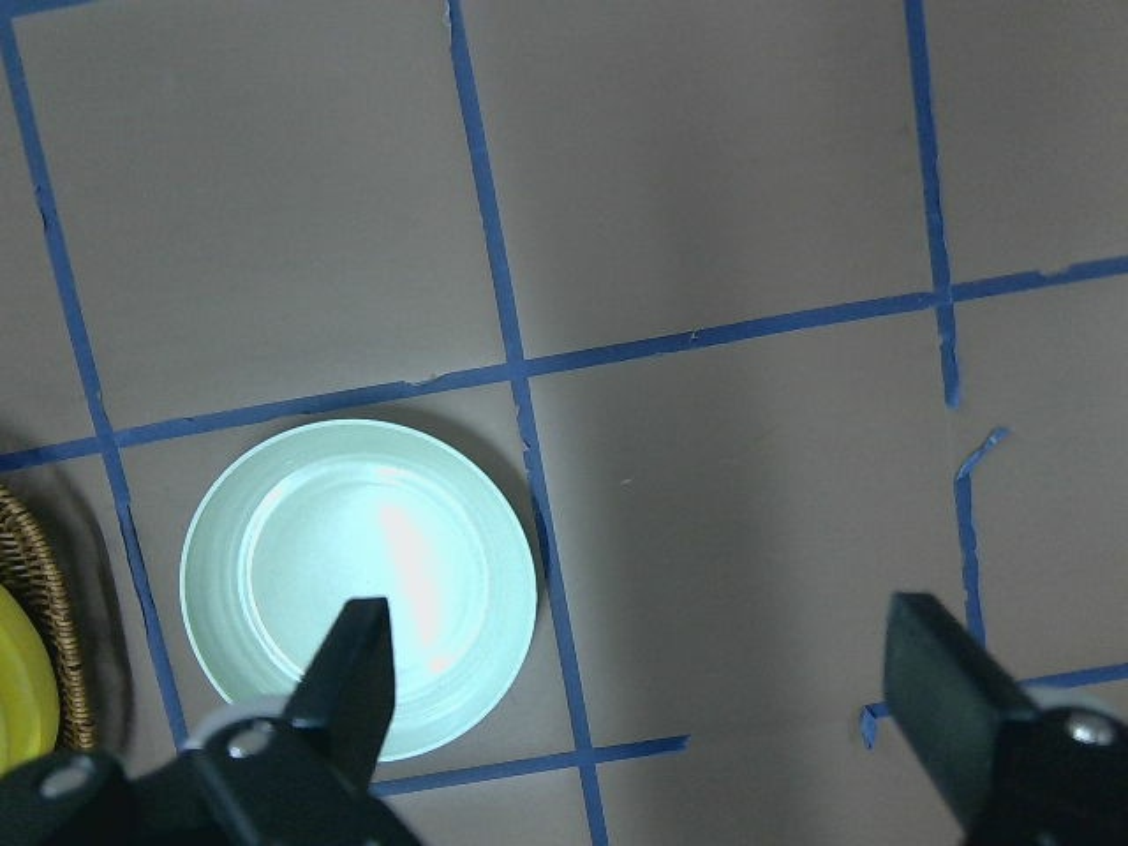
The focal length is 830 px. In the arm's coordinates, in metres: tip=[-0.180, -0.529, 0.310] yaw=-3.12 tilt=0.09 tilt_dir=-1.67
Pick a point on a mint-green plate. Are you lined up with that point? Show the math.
Mint-green plate: at (335, 512)
Where the gripper would land: (605, 425)
Gap right in the picture ≈ -0.153 m
Gap up in the picture ≈ -0.047 m
Picture right, in the arm's axes = (cos(yaw), sin(yaw)) = (cos(-3.12), sin(-3.12)) = (-1.000, -0.022)
Picture up, in the arm's axes = (-sin(yaw), cos(yaw)) = (0.022, -1.000)
Move = gap right * picture right + gap up * picture up = -0.153 * (-1.000, -0.022) + (-0.047) * (0.022, -1.000) = (0.152, 0.050) m
New position = tip + move = (-0.180, -0.529) + (0.152, 0.050) = (-0.028, -0.479) m
Distance to move = sqrt(0.152^2 + 0.050^2) = 0.160 m
Lined up (within 0.02 m)? 0.160 >= 0.02, so no
